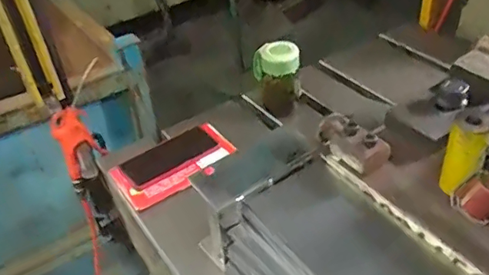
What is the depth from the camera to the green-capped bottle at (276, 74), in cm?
91.1
